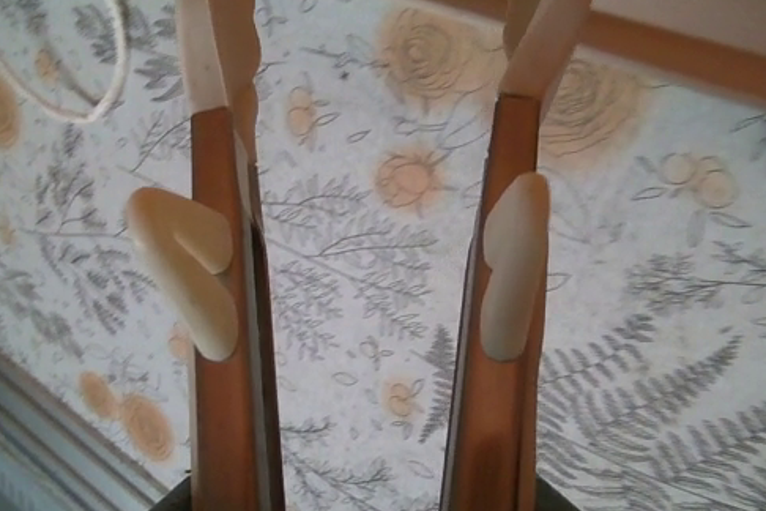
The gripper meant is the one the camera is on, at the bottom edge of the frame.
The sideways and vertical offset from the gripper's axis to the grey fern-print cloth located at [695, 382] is 9.5 centimetres right and 2.6 centimetres down.
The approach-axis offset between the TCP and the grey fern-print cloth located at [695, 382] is 6.9 centimetres.
